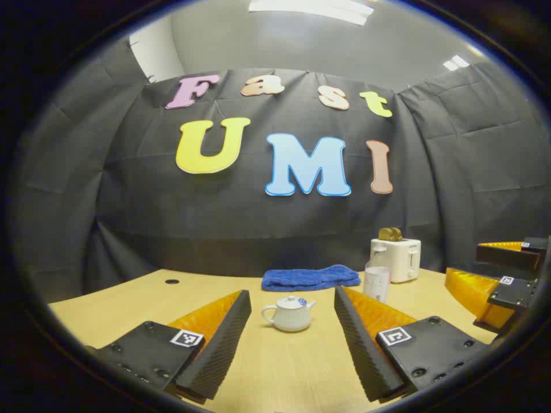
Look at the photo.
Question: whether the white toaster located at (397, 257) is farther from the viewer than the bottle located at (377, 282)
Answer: yes

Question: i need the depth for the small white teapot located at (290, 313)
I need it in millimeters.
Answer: 298

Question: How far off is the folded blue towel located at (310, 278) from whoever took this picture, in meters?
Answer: 0.602

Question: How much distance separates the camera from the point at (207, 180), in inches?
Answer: 30.1

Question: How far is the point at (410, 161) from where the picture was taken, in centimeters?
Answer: 81.6

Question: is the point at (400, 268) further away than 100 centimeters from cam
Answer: no

